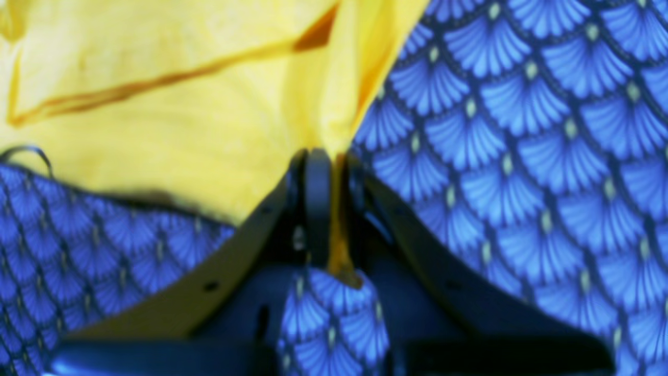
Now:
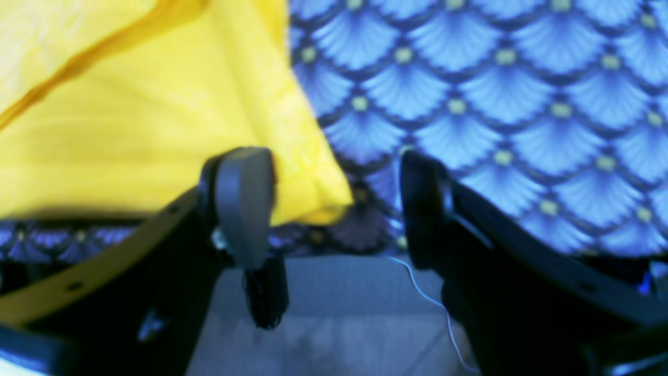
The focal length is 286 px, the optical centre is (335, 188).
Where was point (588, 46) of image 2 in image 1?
out of view
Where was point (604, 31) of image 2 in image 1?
out of view
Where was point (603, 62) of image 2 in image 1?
out of view
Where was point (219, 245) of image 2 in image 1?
on the gripper
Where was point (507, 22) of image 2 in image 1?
out of view
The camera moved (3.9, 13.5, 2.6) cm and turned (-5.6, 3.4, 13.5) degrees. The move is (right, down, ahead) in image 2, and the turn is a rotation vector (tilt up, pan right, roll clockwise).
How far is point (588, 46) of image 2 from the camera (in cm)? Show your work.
In image 1: out of view, so can't triangulate
Depth ≈ 11.0 cm
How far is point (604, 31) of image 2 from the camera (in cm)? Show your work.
In image 1: out of view, so can't triangulate
Depth ≈ 10.9 cm
